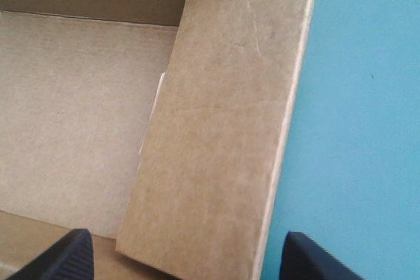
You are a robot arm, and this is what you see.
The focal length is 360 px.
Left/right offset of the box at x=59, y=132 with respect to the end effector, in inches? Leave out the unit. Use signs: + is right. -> -4.2
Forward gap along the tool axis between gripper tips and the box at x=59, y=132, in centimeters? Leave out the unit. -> 19.5
